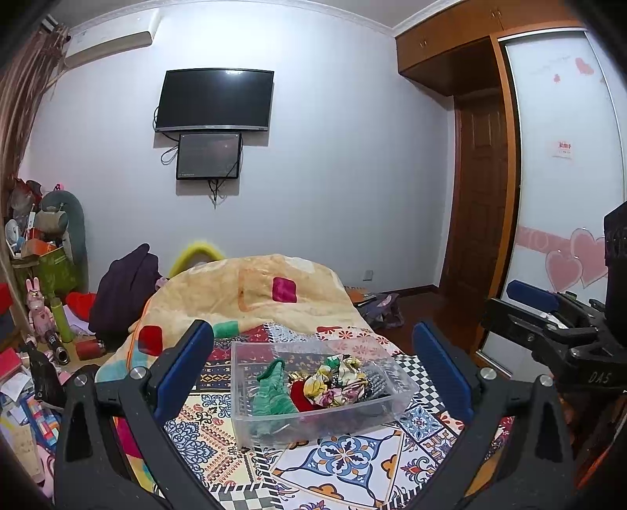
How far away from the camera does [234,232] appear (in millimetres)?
1507

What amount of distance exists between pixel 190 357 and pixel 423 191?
87.65 inches

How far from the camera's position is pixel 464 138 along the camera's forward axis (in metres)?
1.771

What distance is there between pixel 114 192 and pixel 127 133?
39.2cm

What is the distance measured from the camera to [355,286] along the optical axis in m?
1.951

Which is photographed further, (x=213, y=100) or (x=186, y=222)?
(x=186, y=222)

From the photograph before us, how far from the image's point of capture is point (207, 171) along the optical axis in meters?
1.278

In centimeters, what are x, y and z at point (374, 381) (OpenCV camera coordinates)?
(8.6, 18.2, 30.3)

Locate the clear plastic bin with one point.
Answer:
(325, 420)

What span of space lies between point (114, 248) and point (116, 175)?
48.7 cm

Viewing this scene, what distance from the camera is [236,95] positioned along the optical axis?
1.196 m

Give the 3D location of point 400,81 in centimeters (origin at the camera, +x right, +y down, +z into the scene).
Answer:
(75.9, -149.8, 161.5)

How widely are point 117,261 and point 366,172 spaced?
5.519 ft

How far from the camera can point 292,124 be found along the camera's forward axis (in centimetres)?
144.2

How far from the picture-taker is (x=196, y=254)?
4.661 ft

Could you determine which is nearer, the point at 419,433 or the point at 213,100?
the point at 419,433

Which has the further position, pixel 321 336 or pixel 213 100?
pixel 213 100

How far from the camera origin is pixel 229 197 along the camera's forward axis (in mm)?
1438
